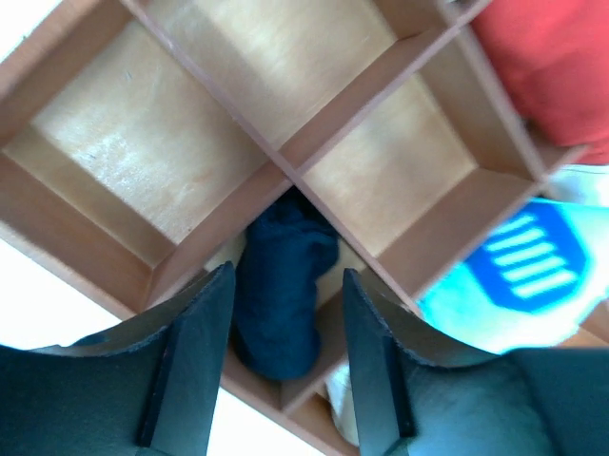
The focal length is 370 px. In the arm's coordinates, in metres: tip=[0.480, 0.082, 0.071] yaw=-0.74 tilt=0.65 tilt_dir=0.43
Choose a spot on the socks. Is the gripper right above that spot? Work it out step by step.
Socks: pixel (278, 302)
Where the gripper would land: (281, 263)
Gap right in the picture ≈ -0.002 m
Gap up in the picture ≈ -0.018 m
Picture right, in the arm's axes = (cos(yaw), sin(yaw)) = (cos(-0.74), sin(-0.74)) = (0.738, -0.674)
Picture up, in the arm's axes = (-sin(yaw), cos(yaw)) = (0.674, 0.738)
Move = gap right × picture right + gap up × picture up = -0.002 × (0.738, -0.674) + (-0.018) × (0.674, 0.738) = (-0.014, -0.012) m
Target = tip + move = (0.480, 0.082) + (-0.014, -0.012) = (0.466, 0.070) m
Length of the move = √((-0.014)² + (-0.012)²) = 0.018 m
Lined up (within 0.02 m)? 0.018 < 0.02, so yes
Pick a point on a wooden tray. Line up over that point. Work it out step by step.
Wooden tray: pixel (373, 103)
Where the gripper would land: (281, 263)
Gap right in the picture ≈ 0.033 m
Gap up in the picture ≈ 0.066 m
Picture right, in the arm's axes = (cos(yaw), sin(yaw)) = (cos(-0.74), sin(-0.74)) = (0.738, -0.674)
Picture up, in the arm's axes = (-sin(yaw), cos(yaw)) = (0.674, 0.738)
Move = gap right × picture right + gap up × picture up = 0.033 × (0.738, -0.674) + 0.066 × (0.674, 0.738) = (0.069, 0.026) m
Target = tip + move = (0.480, 0.082) + (0.069, 0.026) = (0.549, 0.108) m
Length of the move = √(0.069² + 0.026²) = 0.074 m
Lined up already (within 0.02 m)? 0.074 ≥ 0.02, so no
